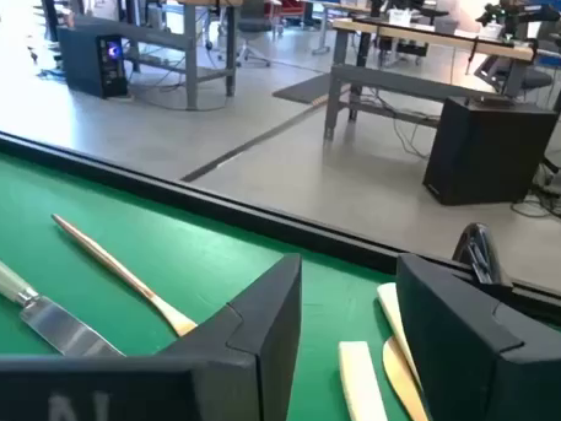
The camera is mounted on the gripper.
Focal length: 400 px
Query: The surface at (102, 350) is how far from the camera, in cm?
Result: Approx. 24.2 centimeters
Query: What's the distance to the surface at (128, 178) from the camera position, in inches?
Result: Approx. 15.9 inches
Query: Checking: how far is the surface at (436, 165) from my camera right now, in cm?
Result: Approx. 224.9 centimeters
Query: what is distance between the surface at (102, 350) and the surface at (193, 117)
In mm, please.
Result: Approx. 3029 millimeters
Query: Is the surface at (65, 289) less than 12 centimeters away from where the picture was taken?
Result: No
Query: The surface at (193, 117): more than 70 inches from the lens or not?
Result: Yes
